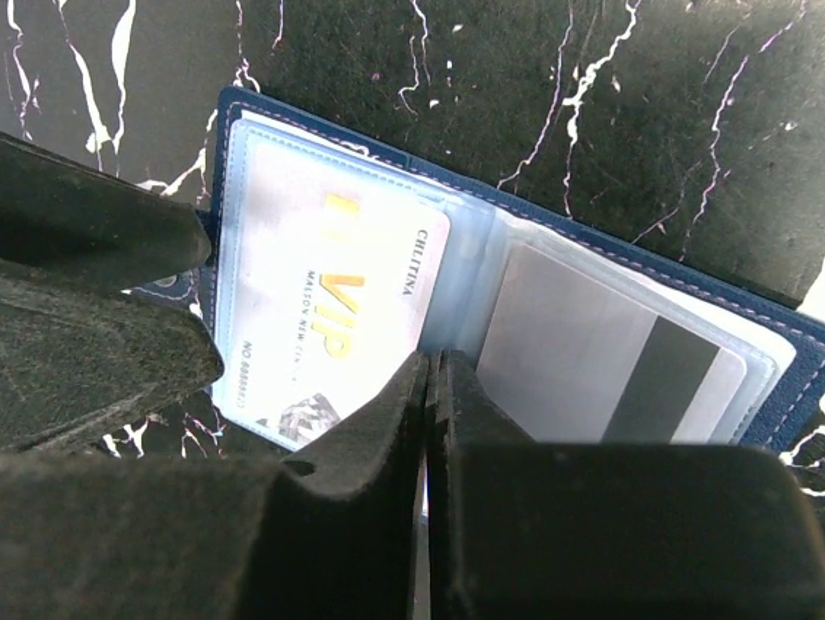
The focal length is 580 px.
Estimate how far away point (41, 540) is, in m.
0.030
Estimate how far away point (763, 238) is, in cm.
11.3
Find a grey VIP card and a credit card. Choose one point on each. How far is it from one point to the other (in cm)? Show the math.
Grey VIP card: pixel (580, 362), depth ≈ 13.3 cm
Credit card: pixel (337, 254), depth ≈ 14.6 cm
Offset in the image plane ≈ 6.4 cm
Depth offset = 14.6 − 13.3 = 1.3 cm
Distance = √(offset in the image plane² + depth offset²) = √(6.4² + 1.3²) = 6.5 cm
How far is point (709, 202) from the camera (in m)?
0.115
